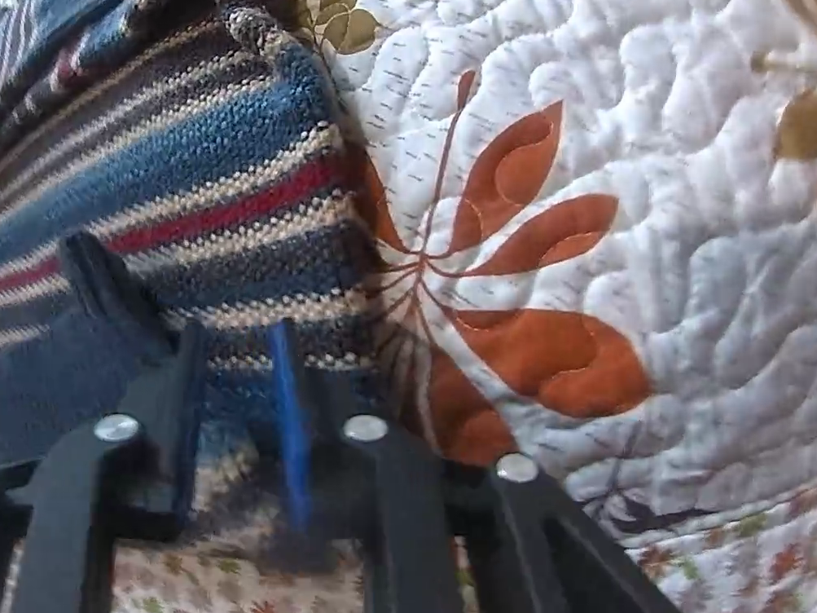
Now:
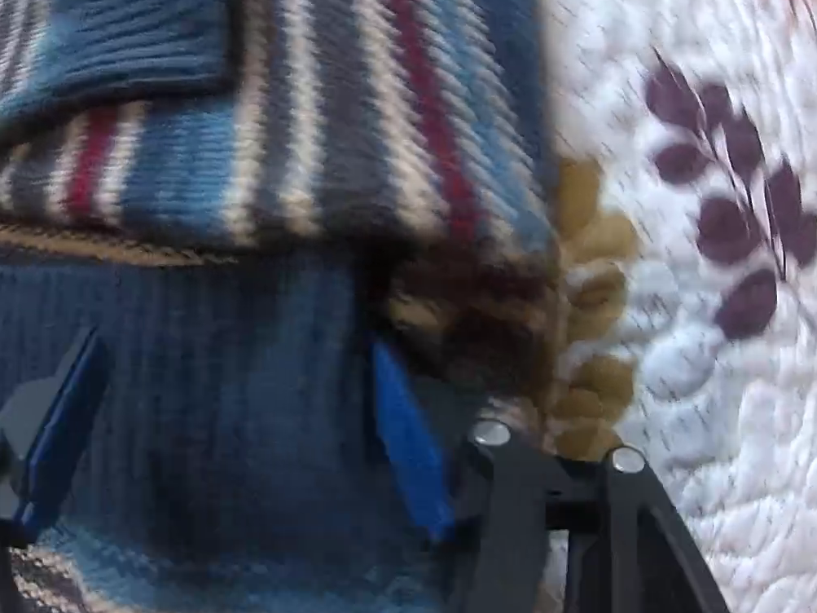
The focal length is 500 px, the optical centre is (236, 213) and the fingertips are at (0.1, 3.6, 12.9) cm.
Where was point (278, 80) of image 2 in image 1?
out of view
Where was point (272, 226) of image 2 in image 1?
[136, 15]
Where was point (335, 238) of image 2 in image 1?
[163, 0]
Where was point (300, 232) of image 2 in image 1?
[146, 9]
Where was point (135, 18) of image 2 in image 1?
out of view
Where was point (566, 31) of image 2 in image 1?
out of view
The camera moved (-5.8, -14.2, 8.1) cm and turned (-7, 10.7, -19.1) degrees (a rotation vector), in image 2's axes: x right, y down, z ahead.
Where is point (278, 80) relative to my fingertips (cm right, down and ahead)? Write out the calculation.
Match in image 1: out of view, so can't triangulate
Depth ≈ 14.3 cm
Right of the camera = (x - centre x) × depth / focal length = (278 - 236) × 14.3 / 500 = 1.2 cm
Down from the camera = (y - centre y) × depth / focal length = (80 - 213) × 14.3 / 500 = -3.8 cm
From the fingertips = (right, down, depth) - fingertips = (1.2, -3.8, 14.3) - (0.1, 3.6, 12.9) = (1.1, -7.4, 1.4) cm
Would closing now pinch that exact spot? no
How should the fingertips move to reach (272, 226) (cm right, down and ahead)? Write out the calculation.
Match in image 1: (136, 15)
Lens distortion: too large to triangulate
Depth ≈ 12.2 cm
Right of the camera = (x - centre x) × depth / focal length = (272 - 236) × 12.2 / 500 = 0.9 cm
Down from the camera = (y - centre y) × depth / focal length = (226 - 213) × 12.2 / 500 = 0.3 cm
From the fingertips = (right, down, depth) - fingertips = (0.9, 0.3, 12.2) - (0.1, 3.6, 12.9) = (0.8, -3.3, -0.7) cm
Would closing now pinch that exact spot? no
